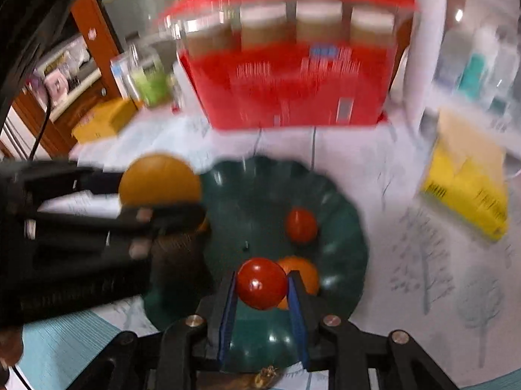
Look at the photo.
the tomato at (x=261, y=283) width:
25mm
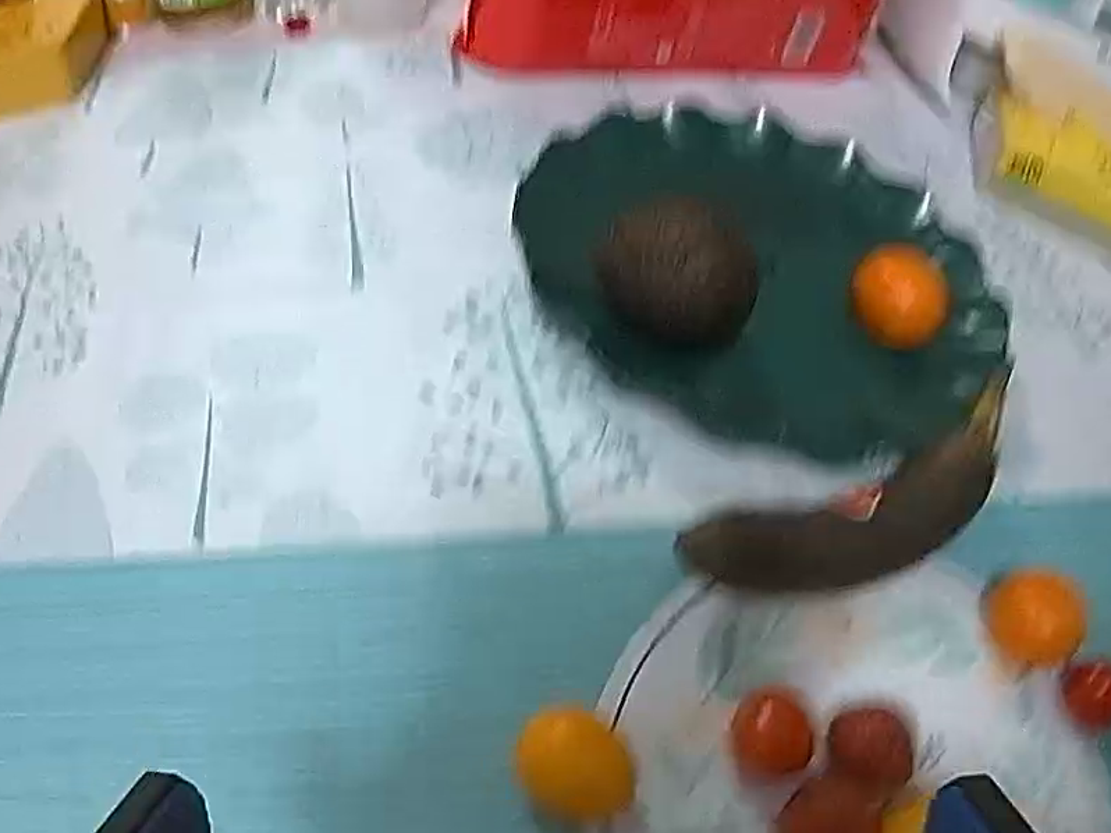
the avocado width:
62mm
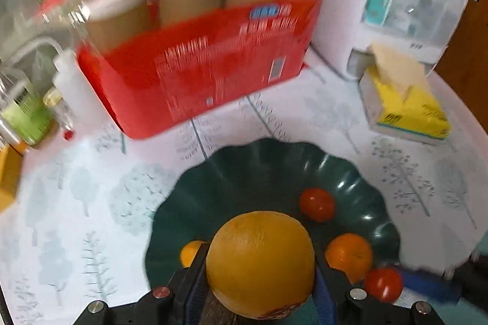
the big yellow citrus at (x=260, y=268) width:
48mm
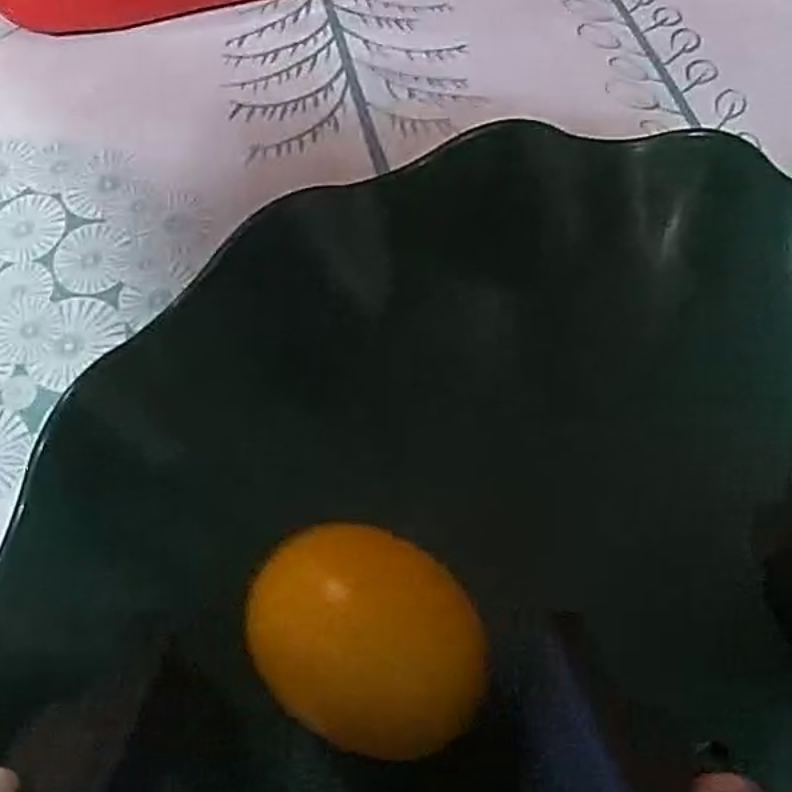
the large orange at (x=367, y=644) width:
36mm
